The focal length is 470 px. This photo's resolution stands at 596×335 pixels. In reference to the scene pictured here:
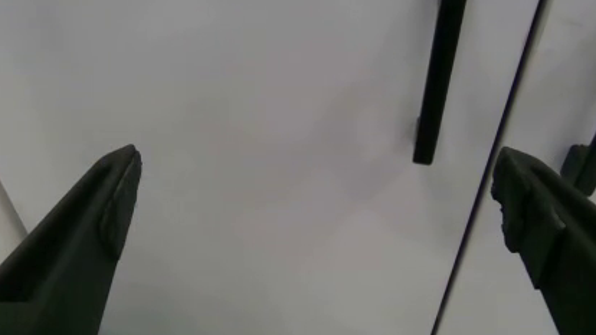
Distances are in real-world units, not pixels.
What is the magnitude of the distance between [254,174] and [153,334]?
28.7cm

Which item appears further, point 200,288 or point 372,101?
point 200,288

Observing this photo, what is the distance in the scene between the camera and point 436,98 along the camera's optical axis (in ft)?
0.764

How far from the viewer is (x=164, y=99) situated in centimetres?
30.1

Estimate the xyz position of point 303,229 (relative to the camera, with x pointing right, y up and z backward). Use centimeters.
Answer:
(0.3, -4.6, -34.5)

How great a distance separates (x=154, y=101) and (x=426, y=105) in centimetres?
17.2

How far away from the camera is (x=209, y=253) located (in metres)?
0.390

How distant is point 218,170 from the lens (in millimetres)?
329

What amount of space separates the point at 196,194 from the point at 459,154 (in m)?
0.187

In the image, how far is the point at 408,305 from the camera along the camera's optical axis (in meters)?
0.372

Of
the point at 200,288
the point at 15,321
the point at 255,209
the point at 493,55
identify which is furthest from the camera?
the point at 200,288

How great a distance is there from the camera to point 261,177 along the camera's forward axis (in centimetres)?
32.3

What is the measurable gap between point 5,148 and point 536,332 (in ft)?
1.451

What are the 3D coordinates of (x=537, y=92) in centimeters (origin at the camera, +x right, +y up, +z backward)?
(12.2, 3.8, -24.3)

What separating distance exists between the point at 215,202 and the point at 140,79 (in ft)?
0.345

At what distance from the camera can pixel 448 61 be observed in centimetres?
22.1

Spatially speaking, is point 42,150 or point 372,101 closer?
point 372,101

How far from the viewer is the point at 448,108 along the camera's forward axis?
0.850 feet

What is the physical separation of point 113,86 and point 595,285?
0.955 feet

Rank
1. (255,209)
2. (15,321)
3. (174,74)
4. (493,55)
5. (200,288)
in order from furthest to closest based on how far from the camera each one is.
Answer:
(200,288), (255,209), (174,74), (493,55), (15,321)

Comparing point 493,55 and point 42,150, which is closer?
point 493,55

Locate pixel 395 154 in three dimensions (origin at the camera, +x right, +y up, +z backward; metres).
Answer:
(0.058, 0.007, -0.285)

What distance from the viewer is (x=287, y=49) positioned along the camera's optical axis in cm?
25.9
